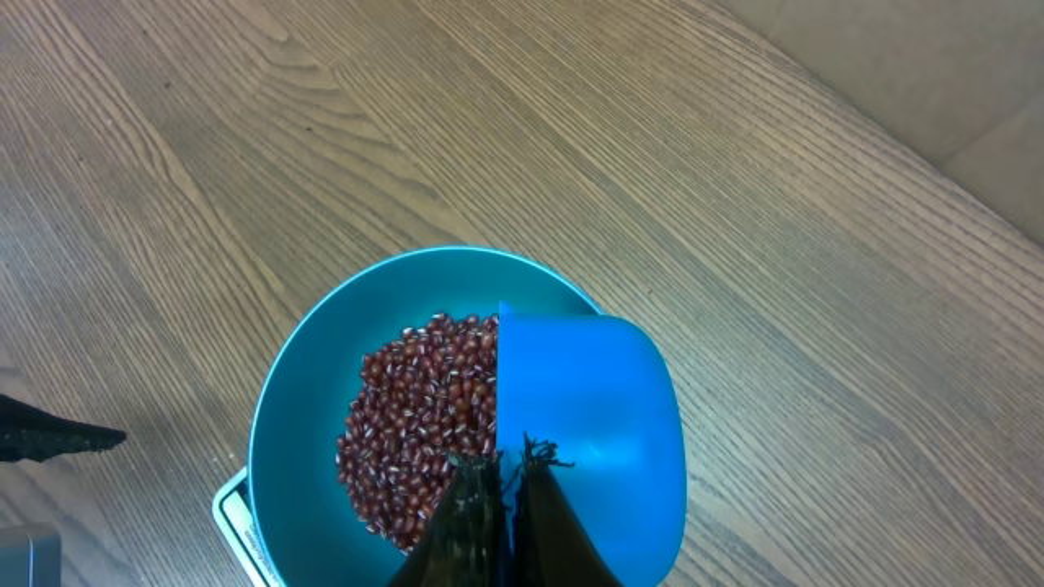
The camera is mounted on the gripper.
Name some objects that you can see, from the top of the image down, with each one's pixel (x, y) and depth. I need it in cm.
1. white kitchen scale: [232, 514]; 29.5 cm
2. teal bowl: [309, 529]; 23.2 cm

